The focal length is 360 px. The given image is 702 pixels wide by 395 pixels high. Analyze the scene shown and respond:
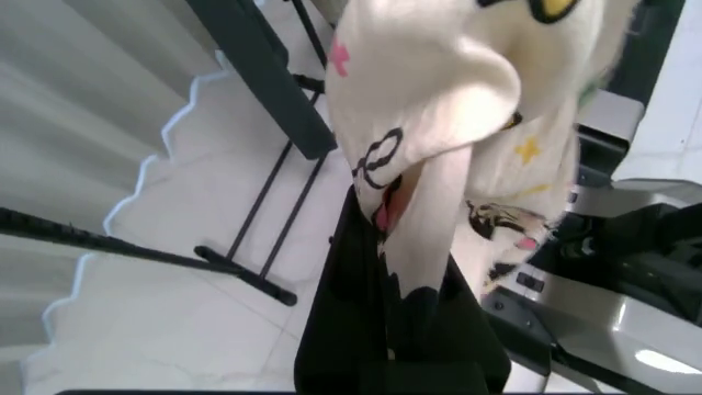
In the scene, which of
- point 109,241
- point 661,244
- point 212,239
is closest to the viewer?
point 661,244

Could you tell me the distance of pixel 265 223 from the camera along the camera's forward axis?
1205 millimetres

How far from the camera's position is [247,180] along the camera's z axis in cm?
128.2

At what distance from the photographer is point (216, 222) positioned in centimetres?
125.7

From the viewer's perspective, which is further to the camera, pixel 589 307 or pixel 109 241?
pixel 109 241

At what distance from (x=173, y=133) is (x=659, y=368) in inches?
61.08

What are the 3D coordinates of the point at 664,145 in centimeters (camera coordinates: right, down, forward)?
(84.9, -15.0, 95.1)

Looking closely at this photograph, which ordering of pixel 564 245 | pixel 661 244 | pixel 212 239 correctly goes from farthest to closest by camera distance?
pixel 212 239, pixel 564 245, pixel 661 244

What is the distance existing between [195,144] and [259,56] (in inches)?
35.11

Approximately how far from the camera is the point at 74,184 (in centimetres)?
119.9

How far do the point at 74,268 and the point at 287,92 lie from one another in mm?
1179

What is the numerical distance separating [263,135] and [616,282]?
1.198 meters

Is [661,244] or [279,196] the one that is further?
[279,196]

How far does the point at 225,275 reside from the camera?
1.187 metres

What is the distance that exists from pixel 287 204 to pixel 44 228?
2.288 feet

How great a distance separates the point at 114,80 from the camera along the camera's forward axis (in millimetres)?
1167

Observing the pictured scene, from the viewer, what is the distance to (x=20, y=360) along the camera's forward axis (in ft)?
3.993

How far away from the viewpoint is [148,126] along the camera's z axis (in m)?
1.342

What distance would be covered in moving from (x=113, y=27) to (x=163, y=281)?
2.751ft

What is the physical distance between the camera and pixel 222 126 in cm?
138.9

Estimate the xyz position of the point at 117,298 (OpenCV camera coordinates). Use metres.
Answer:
(-0.823, 0.350, 1.251)

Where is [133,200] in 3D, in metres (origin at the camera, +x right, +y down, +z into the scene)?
(-0.844, -0.001, 1.376)

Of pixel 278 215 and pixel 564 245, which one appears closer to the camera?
pixel 564 245
